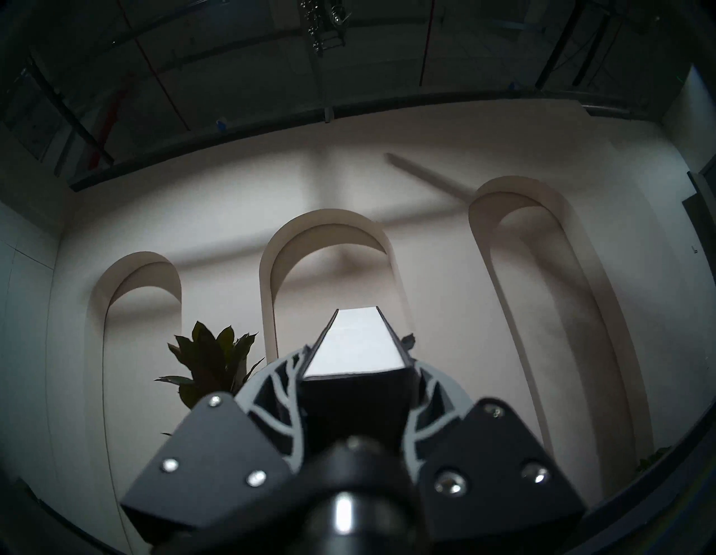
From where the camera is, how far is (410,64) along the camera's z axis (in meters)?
3.318

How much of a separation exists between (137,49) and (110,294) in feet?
9.391

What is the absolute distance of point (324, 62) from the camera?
3.135m

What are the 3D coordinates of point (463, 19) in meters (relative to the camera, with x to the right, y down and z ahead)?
(1.379, -3.284, 2.801)

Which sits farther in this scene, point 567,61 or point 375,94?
point 567,61

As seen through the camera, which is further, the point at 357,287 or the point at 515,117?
the point at 515,117

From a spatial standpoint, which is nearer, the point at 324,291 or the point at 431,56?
the point at 324,291

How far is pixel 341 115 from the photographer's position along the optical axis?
2.016 meters

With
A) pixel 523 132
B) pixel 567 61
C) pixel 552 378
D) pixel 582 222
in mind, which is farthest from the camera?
pixel 567 61

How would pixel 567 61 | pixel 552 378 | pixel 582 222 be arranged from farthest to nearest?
pixel 567 61
pixel 582 222
pixel 552 378

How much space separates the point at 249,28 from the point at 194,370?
138.91 inches

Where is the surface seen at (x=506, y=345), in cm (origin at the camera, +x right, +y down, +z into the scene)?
(79.4, 34.7, 136.2)

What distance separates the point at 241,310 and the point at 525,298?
5.623ft

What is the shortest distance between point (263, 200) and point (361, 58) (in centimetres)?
280.1

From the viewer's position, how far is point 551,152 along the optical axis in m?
1.809

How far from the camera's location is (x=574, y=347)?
1506mm

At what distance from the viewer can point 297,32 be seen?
8.849 ft

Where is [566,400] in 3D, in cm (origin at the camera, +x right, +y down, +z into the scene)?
(124.8, 71.2, 140.5)

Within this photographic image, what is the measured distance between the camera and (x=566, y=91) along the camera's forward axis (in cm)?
210.7

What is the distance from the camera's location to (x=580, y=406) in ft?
4.533

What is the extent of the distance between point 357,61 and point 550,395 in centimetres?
405.5

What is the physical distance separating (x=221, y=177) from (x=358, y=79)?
2719mm

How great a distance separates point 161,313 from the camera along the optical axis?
170.5cm
